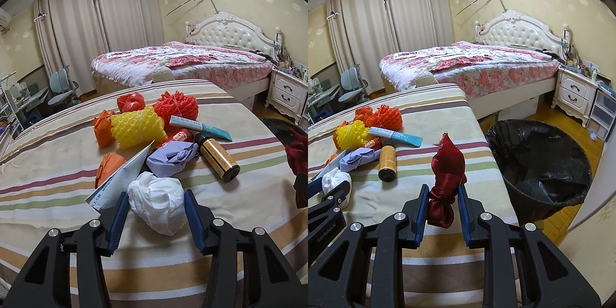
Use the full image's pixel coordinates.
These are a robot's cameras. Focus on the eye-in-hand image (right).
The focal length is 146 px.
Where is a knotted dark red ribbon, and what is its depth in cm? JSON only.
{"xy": [446, 173], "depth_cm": 11.7}
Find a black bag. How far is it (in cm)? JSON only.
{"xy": [537, 161], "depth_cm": 35.4}
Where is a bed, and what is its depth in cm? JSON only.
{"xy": [466, 63], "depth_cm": 71.2}
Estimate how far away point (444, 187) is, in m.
0.112
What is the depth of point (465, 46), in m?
1.857
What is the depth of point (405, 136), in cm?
23.0
